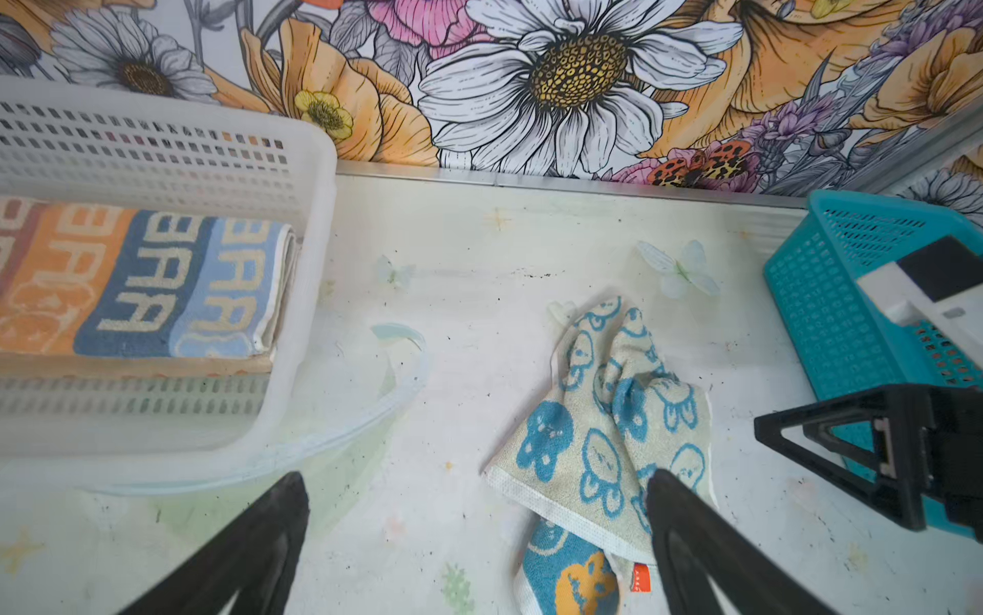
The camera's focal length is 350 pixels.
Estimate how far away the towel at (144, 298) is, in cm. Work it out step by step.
Physical size: about 13.6 cm
Endpoints: (142, 374), (148, 210)
Apparent size = sqrt((148 - 142)^2 + (374 - 210)^2) = 164 px
Depth = focal length * physical size / apparent size = 350 * 13.6 / 164 = 29.0 cm
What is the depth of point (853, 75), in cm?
41.3
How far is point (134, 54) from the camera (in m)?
0.33
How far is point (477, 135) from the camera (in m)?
0.44
